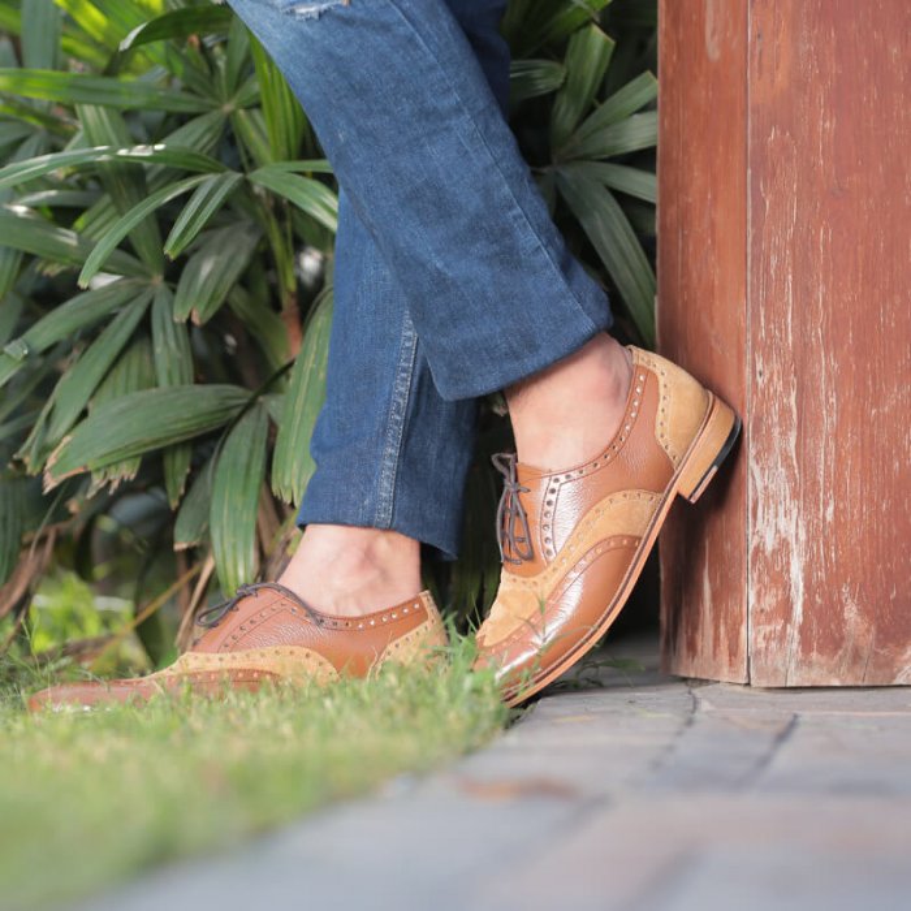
The estimated depth of the leather sole @ 678,486 from the camera is 1.22 metres.
The estimated length of the two-tone leather shoe @ 275,648 is 0.30 metres.
Comparing the green leaf @ 171,376 with the two-tone leather shoe @ 275,648, the nearer to the camera is the two-tone leather shoe.
